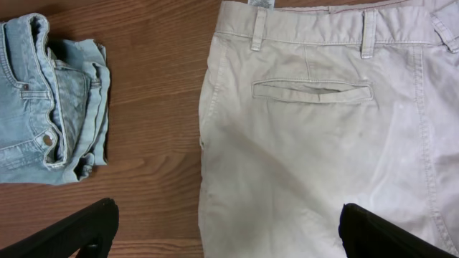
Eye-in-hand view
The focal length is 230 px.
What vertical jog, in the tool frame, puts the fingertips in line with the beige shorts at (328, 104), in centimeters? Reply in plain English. Shift 3.3 centimeters down.
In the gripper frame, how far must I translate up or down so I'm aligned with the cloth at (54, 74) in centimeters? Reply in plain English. I'd say 0.4 centimeters up.
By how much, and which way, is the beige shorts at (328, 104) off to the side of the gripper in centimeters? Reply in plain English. Maybe 13.0 centimeters to the right.
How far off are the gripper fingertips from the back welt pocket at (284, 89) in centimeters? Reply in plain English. About 25.0 centimeters from the back welt pocket.
